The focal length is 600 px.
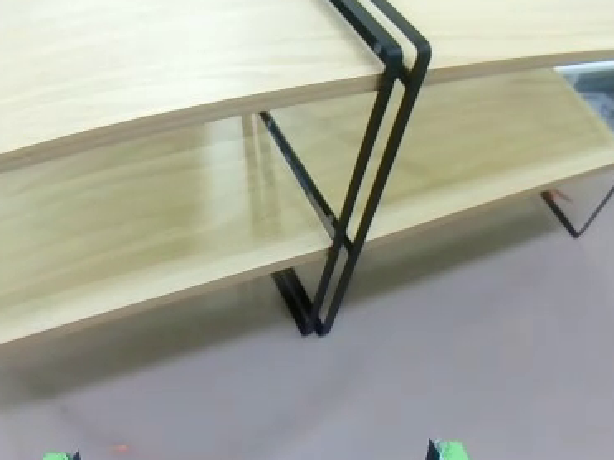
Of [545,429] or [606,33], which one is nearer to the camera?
[606,33]

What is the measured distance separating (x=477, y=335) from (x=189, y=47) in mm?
466

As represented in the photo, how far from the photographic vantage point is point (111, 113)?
0.31m

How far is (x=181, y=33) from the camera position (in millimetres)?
356

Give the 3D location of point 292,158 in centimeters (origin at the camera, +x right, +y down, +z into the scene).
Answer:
(-1.3, -6.6, 55.0)

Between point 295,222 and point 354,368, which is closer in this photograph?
point 295,222

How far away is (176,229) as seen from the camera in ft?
1.61

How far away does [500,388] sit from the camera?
2.042ft

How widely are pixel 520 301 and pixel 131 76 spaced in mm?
540

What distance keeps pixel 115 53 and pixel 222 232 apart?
197 millimetres

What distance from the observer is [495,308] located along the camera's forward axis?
2.244ft

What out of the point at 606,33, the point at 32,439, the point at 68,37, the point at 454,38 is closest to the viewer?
the point at 68,37

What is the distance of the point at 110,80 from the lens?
1.063ft

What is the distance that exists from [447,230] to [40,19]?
1.768ft

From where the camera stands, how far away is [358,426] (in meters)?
0.57

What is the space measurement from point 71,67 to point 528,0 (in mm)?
361

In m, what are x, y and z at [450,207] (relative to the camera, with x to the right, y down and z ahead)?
(0.133, -0.022, 0.547)

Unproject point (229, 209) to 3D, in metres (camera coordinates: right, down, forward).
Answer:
(-0.066, -0.018, 0.512)

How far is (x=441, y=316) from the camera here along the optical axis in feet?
2.18

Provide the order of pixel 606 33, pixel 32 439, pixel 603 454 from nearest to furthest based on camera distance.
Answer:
pixel 606 33
pixel 32 439
pixel 603 454

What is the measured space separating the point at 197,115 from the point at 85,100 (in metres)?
0.06

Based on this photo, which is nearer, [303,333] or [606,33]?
[606,33]

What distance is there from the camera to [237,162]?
0.55 m
